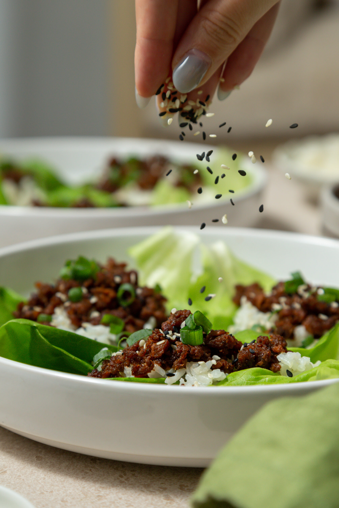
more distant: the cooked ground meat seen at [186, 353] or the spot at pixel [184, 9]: the spot at pixel [184, 9]
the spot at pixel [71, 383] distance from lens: 13 inches
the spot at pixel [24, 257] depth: 20 inches
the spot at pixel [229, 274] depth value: 20 inches
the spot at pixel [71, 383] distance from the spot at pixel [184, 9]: 8 inches
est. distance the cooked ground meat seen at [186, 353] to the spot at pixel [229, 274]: 6 inches
